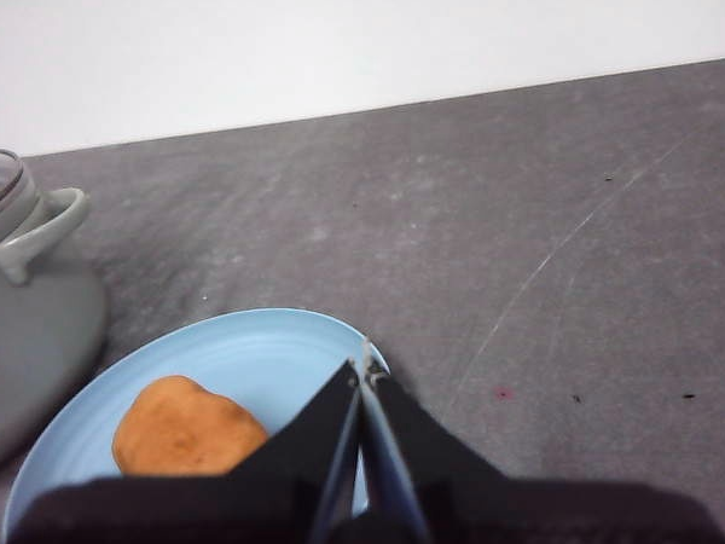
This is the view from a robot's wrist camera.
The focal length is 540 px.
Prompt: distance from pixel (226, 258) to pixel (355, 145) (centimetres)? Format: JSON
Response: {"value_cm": 24.5}

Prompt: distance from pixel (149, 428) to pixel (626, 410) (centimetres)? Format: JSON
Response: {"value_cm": 22.9}

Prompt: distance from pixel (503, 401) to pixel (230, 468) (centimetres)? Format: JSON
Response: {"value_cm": 14.6}

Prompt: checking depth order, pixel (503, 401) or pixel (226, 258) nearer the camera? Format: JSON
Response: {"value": "pixel (503, 401)"}

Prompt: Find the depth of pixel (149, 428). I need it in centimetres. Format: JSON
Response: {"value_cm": 24.9}

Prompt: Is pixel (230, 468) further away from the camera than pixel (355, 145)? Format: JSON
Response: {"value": false}

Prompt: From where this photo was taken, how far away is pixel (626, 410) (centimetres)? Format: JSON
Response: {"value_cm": 27.3}

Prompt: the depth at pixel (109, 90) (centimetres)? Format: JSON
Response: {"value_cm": 81.5}

